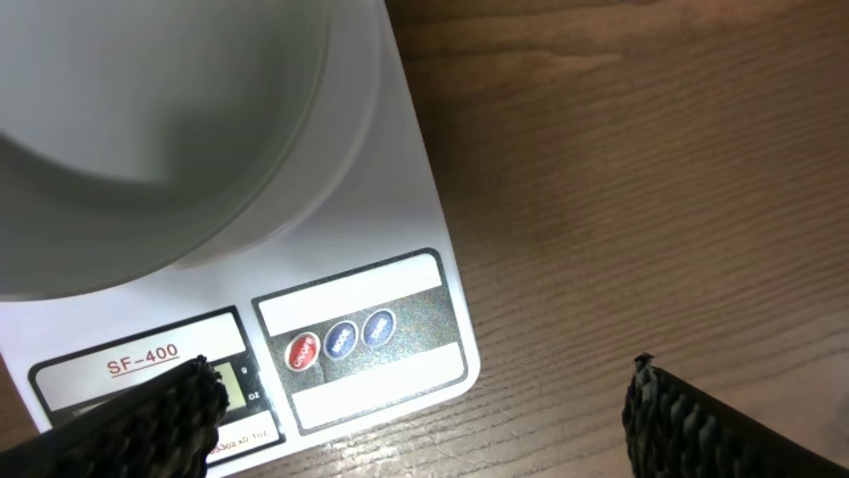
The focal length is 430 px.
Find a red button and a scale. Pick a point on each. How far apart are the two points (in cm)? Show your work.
Red button: at (301, 351), depth ~ 15.5 cm
Scale: at (313, 299), depth ~ 15.3 cm
Gap across the image ~ 2.0 cm
Depth gap = 15.5 - 15.3 = 0.2 cm
Straight-line distance = sqrt(gap across the image**2 + depth gap**2) = sqrt(2.0**2 + 0.2**2) = 2.0 cm
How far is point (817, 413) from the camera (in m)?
0.215
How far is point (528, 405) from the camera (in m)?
0.190
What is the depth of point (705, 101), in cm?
19.7
